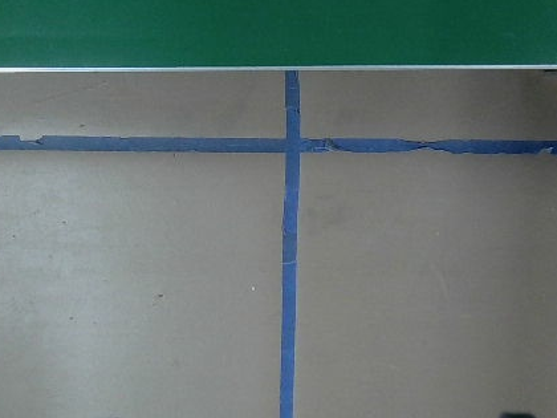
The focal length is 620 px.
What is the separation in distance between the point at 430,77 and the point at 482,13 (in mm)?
78

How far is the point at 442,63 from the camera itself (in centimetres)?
35.5

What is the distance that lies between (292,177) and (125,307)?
153 mm

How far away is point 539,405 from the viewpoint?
0.467 metres

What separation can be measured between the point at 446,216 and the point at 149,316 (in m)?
0.225

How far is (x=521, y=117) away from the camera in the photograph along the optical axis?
0.434m

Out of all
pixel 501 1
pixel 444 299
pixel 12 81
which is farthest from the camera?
pixel 444 299

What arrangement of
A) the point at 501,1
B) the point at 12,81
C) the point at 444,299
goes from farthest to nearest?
the point at 444,299, the point at 12,81, the point at 501,1

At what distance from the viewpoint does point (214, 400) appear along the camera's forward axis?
45.8 centimetres

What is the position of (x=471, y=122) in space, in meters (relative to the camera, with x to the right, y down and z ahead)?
(0.134, -0.060, 0.433)

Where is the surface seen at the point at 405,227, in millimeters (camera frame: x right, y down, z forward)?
(90, 13, 443)

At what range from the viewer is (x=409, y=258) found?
1.466 ft

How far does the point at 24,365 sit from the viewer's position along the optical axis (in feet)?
1.473

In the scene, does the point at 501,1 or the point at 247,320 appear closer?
the point at 501,1

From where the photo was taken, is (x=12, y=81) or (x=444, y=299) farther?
(x=444, y=299)

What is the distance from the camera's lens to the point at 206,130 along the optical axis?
0.428m

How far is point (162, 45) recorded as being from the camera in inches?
13.74

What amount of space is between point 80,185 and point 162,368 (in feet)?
0.480

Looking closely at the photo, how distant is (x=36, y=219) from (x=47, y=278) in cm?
4.3

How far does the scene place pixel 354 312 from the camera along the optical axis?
1.481 feet

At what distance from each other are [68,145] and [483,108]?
28.9cm

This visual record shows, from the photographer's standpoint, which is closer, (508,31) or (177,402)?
(508,31)

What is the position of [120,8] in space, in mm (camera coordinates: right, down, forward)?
(-90, -113, 346)
